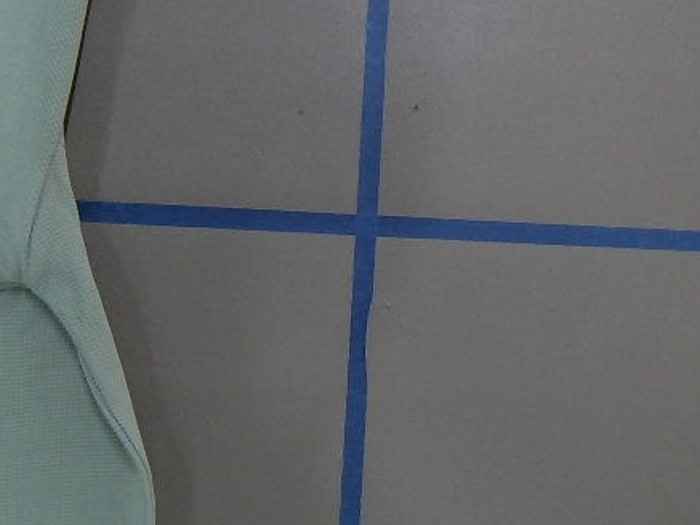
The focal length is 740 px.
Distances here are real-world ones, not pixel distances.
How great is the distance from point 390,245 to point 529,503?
0.460 ft

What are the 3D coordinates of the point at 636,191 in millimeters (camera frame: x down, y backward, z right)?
(-34, -356, 138)

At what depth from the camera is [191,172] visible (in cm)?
34.9

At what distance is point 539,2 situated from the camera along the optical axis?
35.5 centimetres

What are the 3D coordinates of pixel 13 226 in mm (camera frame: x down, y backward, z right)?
(-16, -336, -152)

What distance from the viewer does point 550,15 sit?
355 mm

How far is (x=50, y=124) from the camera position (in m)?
0.34

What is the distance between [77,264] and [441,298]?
16.8 cm

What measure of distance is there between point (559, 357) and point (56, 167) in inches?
9.86

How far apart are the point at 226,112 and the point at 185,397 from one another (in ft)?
0.44

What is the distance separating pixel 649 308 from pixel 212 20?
25.0cm

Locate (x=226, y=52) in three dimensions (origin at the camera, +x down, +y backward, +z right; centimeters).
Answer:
(-9.9, -35.0, -5.8)

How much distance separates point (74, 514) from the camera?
344 millimetres

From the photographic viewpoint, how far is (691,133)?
0.36 m

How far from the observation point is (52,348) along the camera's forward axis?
0.34 meters

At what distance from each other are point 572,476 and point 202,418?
0.585 ft

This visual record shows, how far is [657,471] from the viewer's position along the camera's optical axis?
0.36 m

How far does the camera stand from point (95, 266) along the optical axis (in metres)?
0.35
